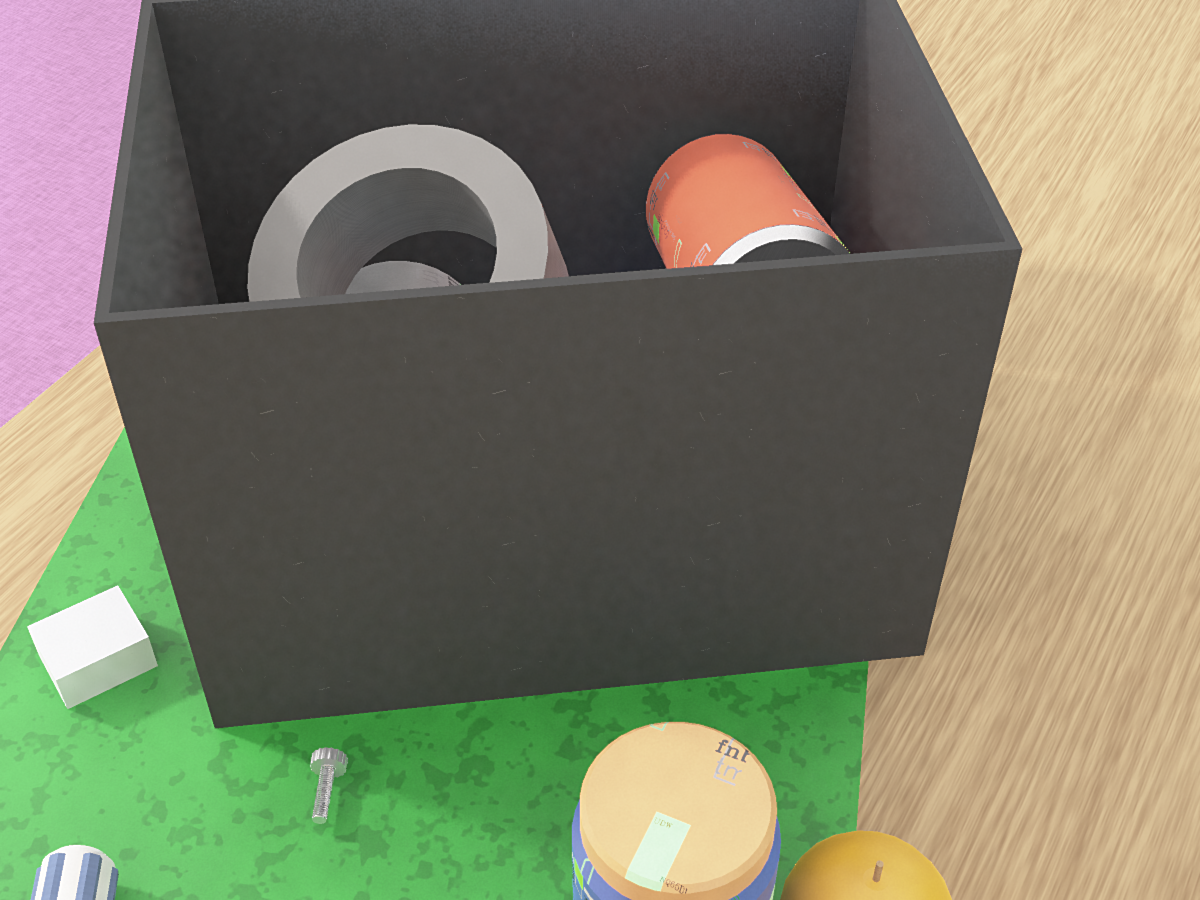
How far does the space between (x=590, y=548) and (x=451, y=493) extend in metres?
0.063

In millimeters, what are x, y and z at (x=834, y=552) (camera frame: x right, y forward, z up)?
(92, 620, -40)

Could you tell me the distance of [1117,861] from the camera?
0.608m

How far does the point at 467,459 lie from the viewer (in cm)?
55.7

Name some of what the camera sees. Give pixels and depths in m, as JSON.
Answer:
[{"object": "block", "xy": [93, 646], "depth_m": 0.654}]

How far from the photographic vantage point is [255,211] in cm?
70.7

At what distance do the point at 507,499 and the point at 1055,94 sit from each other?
0.570 metres

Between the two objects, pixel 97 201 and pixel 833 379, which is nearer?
pixel 833 379

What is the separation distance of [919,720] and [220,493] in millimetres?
300

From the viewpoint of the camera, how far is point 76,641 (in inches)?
25.82

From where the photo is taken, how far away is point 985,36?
40.57 inches

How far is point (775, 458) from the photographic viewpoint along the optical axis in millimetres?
577

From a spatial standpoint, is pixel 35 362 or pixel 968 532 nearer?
pixel 968 532

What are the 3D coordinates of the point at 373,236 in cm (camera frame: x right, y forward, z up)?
(-9.0, 62.6, 8.5)

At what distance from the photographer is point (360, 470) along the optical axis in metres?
0.554

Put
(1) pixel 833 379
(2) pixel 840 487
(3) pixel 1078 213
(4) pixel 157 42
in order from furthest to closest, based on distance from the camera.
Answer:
(3) pixel 1078 213, (4) pixel 157 42, (2) pixel 840 487, (1) pixel 833 379

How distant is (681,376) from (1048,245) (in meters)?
0.411

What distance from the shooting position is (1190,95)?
982 mm
